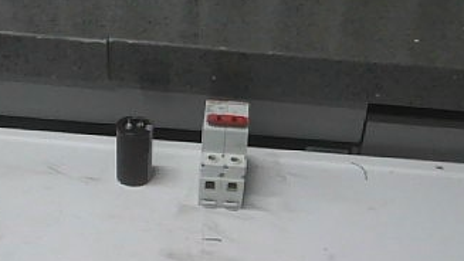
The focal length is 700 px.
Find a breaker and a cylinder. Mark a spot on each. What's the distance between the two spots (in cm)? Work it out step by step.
Breaker: at (226, 119), depth: about 53.1 cm
Cylinder: at (135, 131), depth: about 54.9 cm
Difference in the image plane: about 7.1 cm
Depth difference = 54.9 - 53.1 = 1.8 cm
Straight-line distance = sqrt(difference in the image plane^2 + depth difference^2) = sqrt(7.1^2 + 1.8^2) = 7.3 cm
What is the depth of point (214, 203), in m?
0.552
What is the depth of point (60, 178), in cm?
58.0
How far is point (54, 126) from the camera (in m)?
0.641
